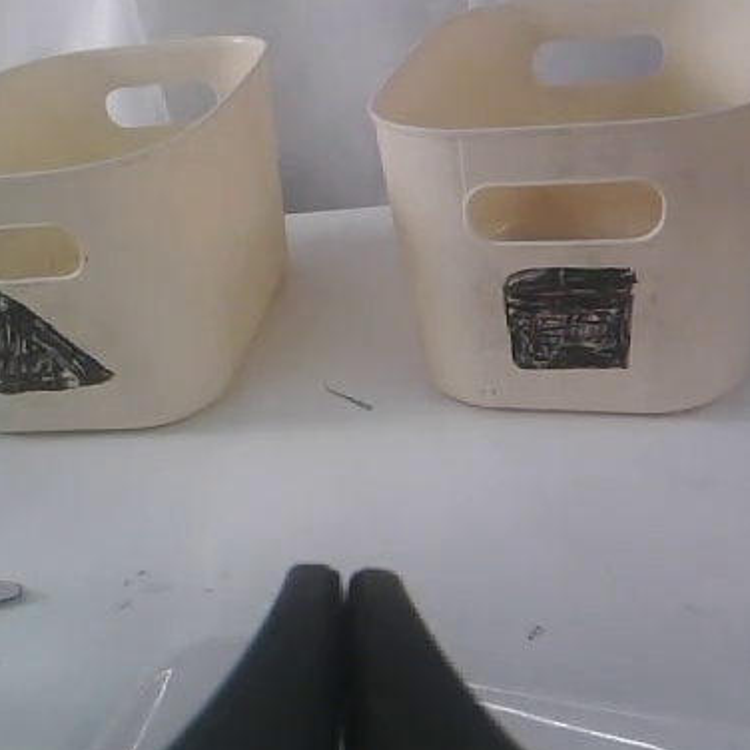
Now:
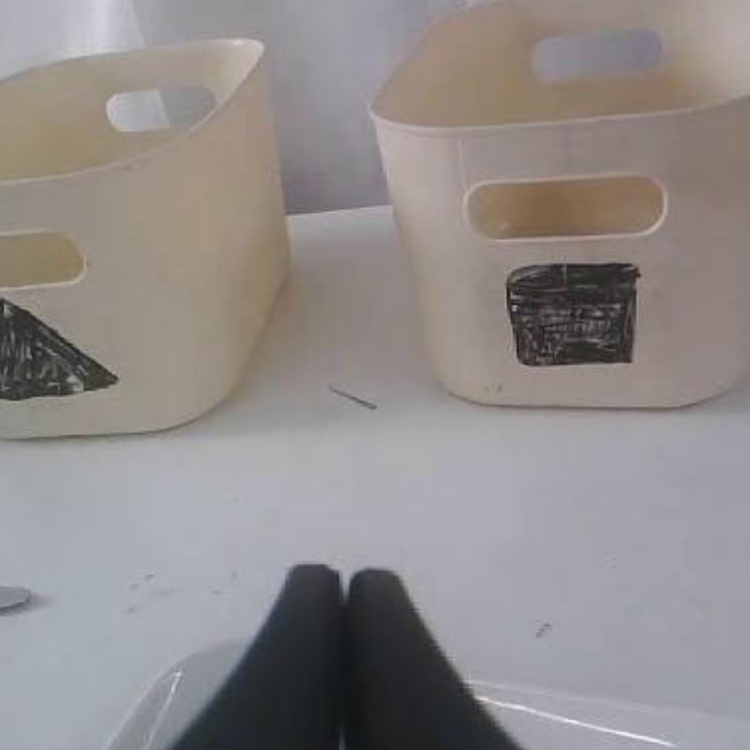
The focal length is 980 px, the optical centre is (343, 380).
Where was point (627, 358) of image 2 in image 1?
[622, 363]
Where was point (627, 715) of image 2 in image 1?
[617, 719]
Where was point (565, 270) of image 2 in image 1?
[562, 274]
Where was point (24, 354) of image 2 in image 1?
[20, 348]
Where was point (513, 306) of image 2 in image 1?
[510, 309]
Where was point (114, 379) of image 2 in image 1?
[109, 375]
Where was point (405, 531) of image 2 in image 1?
[399, 532]
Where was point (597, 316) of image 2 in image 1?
[593, 320]
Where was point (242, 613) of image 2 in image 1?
[234, 611]
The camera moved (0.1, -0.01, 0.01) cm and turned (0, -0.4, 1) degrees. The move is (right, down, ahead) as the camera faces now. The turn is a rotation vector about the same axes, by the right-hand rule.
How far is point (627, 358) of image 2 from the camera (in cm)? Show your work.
Same point in image 1: (622, 363)
Lens distortion: small
With the camera's turn undone = (622, 363) rotated by (0, 0.4, -1) degrees = (629, 358)
Disparity in x = 629 - 627 = 2 px, too small to triangulate
Depth by eye ~ 47.5 cm
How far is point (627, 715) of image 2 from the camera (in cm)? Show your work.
Same point in image 1: (617, 719)
Lens distortion: small
With the camera's turn undone = (617, 719) rotated by (0, 0.4, -1) degrees = (630, 715)
Disparity in x = 630 - 627 = 3 px, too small to triangulate
Depth by eye ~ 34.4 cm
